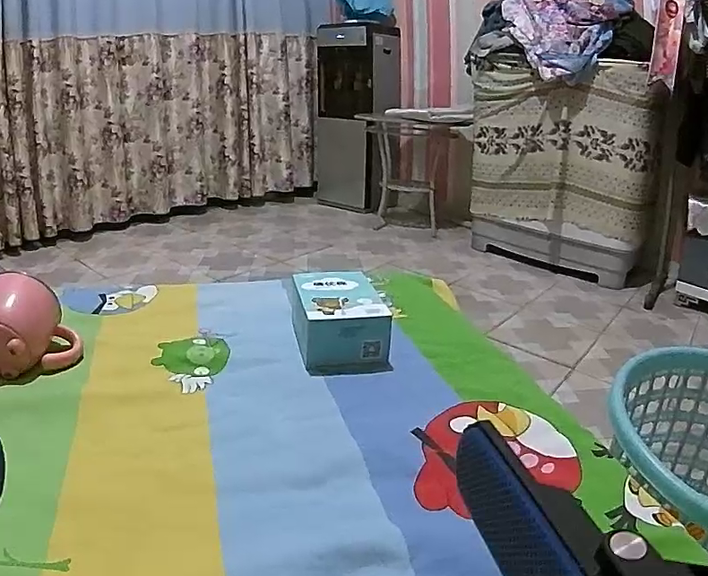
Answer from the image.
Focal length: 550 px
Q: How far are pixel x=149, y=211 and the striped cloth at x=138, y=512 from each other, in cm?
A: 258 centimetres.
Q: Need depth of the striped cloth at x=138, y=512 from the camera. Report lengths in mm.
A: 281 millimetres.
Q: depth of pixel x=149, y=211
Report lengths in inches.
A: 104 inches.
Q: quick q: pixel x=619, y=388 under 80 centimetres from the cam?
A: Yes.
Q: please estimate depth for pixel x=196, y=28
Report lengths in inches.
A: 99 inches.
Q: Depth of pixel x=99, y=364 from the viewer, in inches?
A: 17 inches.
